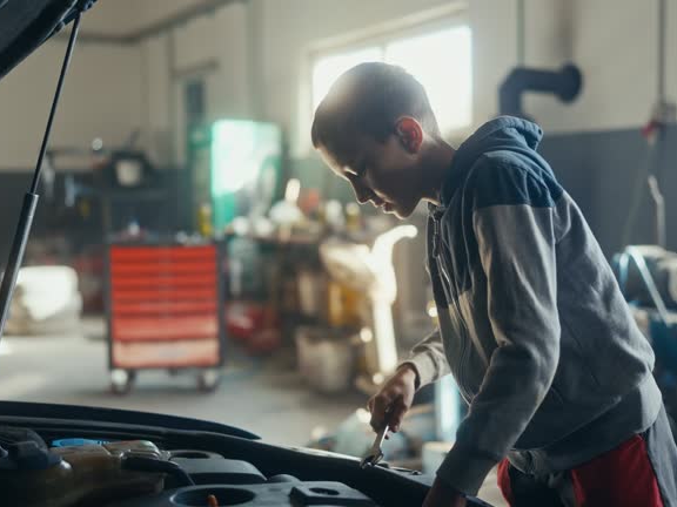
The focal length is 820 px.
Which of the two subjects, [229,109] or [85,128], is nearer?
[229,109]

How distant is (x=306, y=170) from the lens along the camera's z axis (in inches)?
272

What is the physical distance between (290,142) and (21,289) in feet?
8.41

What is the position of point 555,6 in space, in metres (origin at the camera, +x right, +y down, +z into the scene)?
(1.20, -1.37, 4.50)

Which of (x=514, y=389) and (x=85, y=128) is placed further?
(x=85, y=128)

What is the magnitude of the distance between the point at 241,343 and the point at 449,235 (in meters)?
5.29

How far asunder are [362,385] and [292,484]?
366 cm

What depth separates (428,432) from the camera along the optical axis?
11.3ft

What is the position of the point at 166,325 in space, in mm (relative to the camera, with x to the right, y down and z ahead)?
(-1015, 426, 4831)

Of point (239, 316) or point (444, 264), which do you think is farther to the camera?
point (239, 316)

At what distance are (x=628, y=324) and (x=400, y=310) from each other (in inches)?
157

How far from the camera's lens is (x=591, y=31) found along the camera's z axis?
4.32 metres

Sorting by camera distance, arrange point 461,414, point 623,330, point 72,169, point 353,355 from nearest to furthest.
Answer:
point 623,330
point 461,414
point 353,355
point 72,169

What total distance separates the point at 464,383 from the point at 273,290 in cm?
522

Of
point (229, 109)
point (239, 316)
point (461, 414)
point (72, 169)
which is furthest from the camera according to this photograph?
point (72, 169)

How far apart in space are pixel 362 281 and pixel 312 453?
3325 millimetres

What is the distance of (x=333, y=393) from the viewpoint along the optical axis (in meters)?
4.79

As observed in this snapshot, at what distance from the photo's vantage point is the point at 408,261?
547 centimetres

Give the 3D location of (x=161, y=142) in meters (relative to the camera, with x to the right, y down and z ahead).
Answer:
(-2.12, -1.33, 9.81)

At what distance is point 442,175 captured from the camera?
118cm

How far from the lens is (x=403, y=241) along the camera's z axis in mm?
5277

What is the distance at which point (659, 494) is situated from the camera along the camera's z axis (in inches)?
44.8

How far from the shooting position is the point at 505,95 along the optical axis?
14.0 ft
